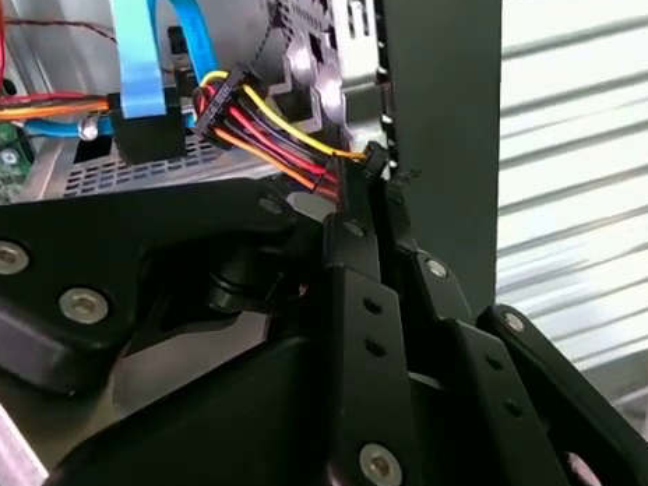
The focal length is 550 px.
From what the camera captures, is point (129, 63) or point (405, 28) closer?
point (129, 63)

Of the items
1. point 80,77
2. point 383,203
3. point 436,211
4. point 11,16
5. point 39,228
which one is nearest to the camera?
point 39,228

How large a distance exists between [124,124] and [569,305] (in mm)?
478

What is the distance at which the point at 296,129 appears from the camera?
15.5cm

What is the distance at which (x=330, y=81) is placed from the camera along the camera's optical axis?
0.636 feet

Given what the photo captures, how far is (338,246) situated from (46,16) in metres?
0.25

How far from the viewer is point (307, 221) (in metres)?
0.12

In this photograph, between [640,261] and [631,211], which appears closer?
[631,211]

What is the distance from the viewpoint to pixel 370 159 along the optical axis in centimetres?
15.9

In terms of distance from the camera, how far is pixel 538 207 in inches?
17.06

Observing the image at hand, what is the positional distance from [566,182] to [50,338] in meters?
0.43

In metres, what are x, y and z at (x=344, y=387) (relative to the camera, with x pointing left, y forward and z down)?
(-0.003, 0.073, 0.019)

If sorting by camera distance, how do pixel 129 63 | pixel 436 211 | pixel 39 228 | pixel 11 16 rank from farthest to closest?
pixel 11 16 > pixel 436 211 > pixel 129 63 > pixel 39 228

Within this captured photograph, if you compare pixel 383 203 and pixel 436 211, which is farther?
pixel 436 211

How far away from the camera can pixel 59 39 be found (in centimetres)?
28.7

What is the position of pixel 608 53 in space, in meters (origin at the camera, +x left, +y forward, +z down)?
(-0.195, 0.376, -0.130)

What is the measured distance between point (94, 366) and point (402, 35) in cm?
12.6

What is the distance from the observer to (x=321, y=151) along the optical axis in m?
0.16

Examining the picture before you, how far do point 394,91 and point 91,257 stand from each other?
11.2cm

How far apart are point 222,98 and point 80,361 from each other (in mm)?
105

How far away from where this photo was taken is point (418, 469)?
0.07m

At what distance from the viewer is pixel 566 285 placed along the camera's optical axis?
0.49 meters

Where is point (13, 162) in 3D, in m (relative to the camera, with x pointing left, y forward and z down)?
(0.167, 0.292, -0.043)
